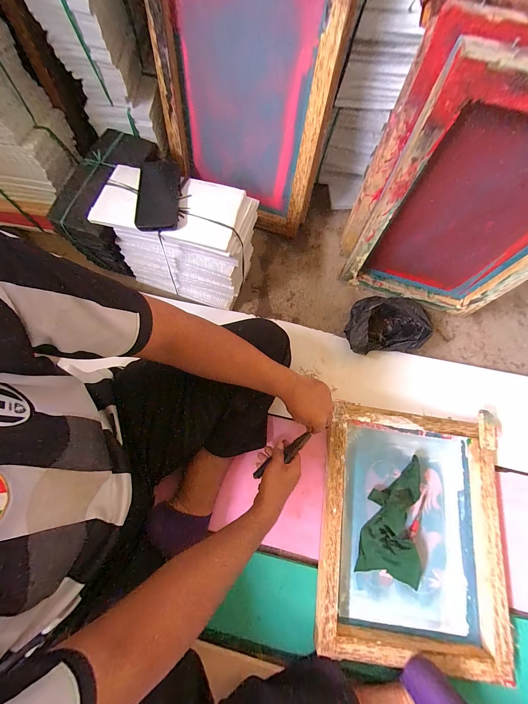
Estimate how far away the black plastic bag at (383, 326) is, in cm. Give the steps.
Edges: (343, 331), (432, 325)
Real span ≈ 22.9 cm
Span in the image = √((432 − 343)² + (331 − 325)²) = 89 px
Focal length ≈ 260 px
Distance from the camera = focal length × real span / span in the image = 260 × 22.9 / 89 = 66.9 cm
